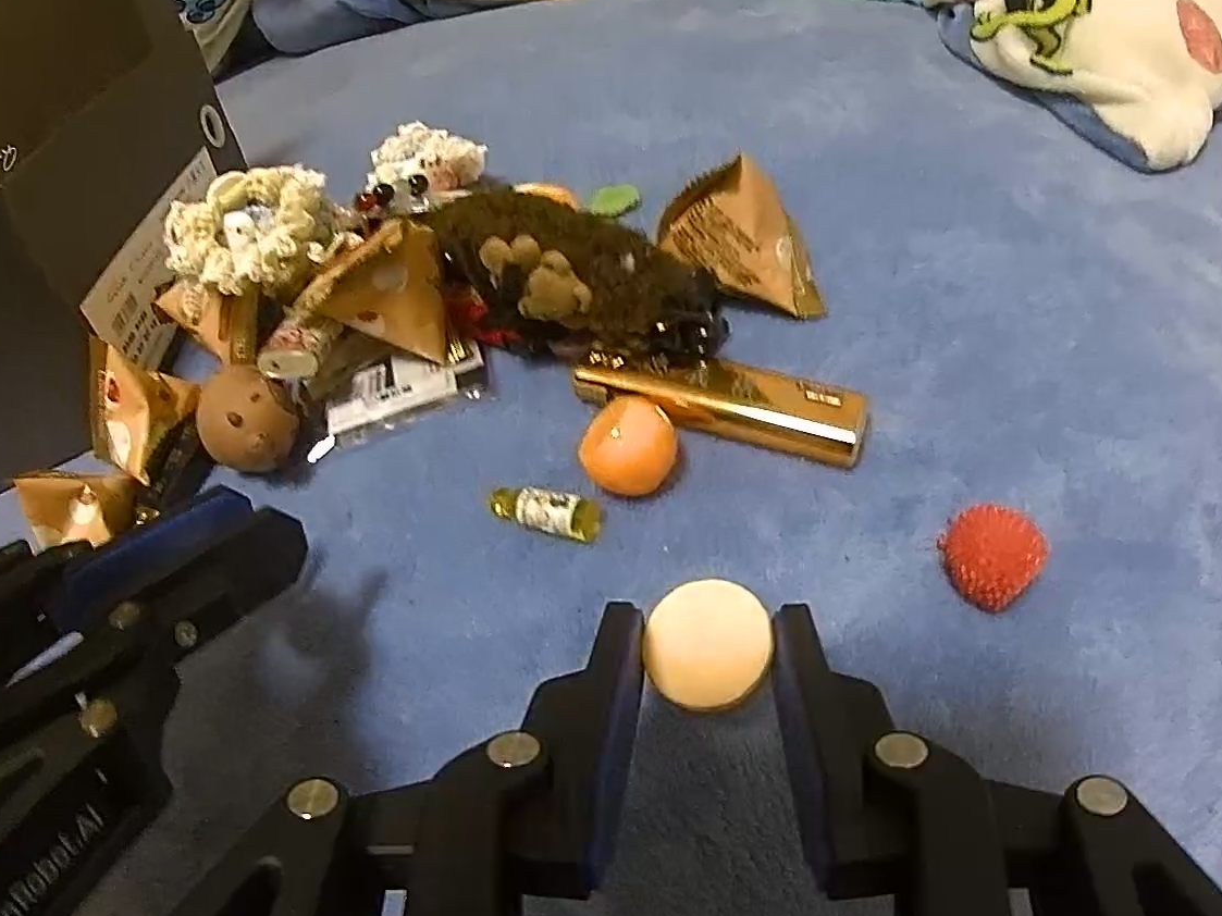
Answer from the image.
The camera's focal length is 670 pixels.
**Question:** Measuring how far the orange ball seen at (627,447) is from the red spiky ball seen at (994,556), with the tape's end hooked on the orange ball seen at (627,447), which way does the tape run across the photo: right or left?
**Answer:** Right.

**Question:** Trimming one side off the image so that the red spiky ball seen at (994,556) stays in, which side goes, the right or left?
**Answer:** Left.

